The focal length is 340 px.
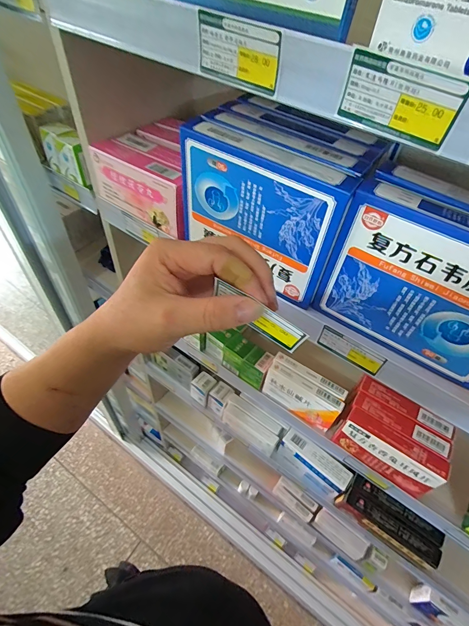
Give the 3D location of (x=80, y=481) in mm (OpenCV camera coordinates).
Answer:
(-603, 658, 1309)

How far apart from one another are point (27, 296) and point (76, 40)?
67.44 inches

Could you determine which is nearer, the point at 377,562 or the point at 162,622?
the point at 162,622

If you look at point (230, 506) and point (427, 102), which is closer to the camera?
point (427, 102)

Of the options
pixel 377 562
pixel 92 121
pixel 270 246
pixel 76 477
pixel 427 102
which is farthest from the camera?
pixel 76 477

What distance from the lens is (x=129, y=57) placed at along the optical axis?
0.423 metres

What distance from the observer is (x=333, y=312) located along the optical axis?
366 millimetres

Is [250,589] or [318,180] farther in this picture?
[250,589]

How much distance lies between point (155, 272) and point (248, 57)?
6.72 inches

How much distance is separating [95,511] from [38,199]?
118.5 cm

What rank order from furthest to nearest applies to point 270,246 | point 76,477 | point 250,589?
point 76,477 > point 250,589 > point 270,246

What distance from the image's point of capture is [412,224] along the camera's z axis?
26.3cm

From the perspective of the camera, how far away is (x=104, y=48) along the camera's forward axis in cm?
39.3

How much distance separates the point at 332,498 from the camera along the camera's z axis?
645 millimetres

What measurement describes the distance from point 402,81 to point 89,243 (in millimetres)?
677

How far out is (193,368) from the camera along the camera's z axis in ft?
2.406

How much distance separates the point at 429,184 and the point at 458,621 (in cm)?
89.6

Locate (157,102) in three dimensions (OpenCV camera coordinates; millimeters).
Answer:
(-112, -305, 489)

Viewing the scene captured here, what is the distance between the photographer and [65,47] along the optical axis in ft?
1.190

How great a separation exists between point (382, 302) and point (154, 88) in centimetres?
42.5

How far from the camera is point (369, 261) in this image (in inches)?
11.92

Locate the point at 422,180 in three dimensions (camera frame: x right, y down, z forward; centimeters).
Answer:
(16.2, -11.3, 28.8)

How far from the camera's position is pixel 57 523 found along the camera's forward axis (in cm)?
121.4
